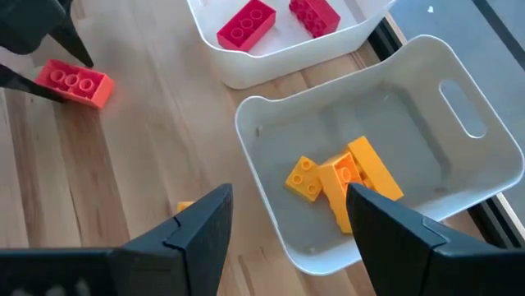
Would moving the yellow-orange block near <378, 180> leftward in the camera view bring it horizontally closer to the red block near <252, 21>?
yes

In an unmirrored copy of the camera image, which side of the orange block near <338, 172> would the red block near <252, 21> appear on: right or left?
left

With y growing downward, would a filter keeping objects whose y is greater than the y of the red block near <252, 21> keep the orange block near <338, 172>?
yes

